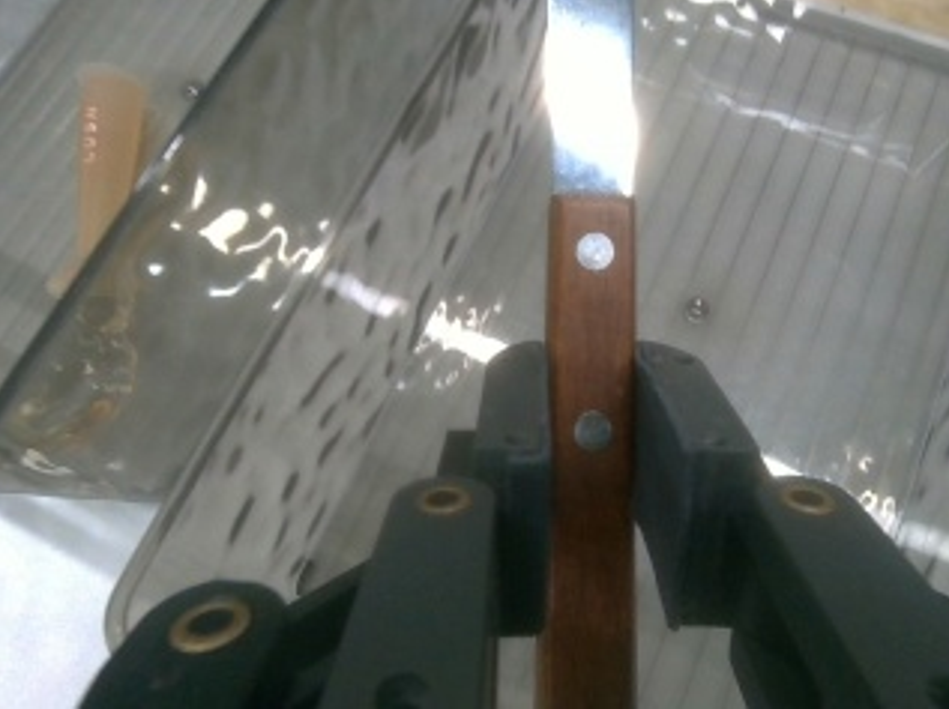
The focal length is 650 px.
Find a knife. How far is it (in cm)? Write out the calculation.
Pixel: (588, 52)
Endpoints: (550, 349), (634, 350)
Size in pixels = √((634 − 550)² + (350 − 349)²) = 84 px
True size ≈ 1.1 cm
Depth = focal length × true size ÷ size in pixels = 650 × 1.1 ÷ 84 = 8.5 cm
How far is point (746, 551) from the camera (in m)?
0.067
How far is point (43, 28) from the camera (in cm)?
24.6
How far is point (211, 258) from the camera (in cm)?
16.5
